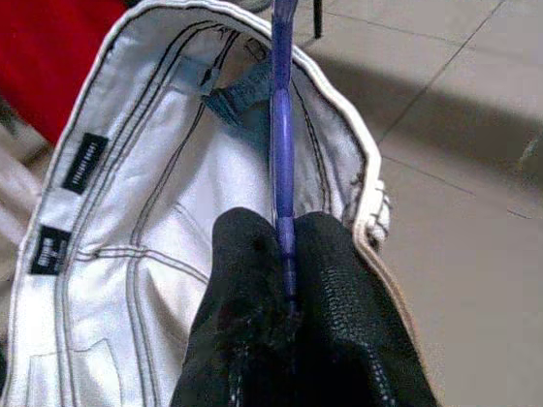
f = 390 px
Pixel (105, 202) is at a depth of 8 inches.
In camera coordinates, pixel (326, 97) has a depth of 4 inches.
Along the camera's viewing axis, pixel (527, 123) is 37 inches out.
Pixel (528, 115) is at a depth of 37 inches.
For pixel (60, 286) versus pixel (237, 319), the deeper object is pixel (60, 286).
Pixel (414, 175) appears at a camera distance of 35 inches.
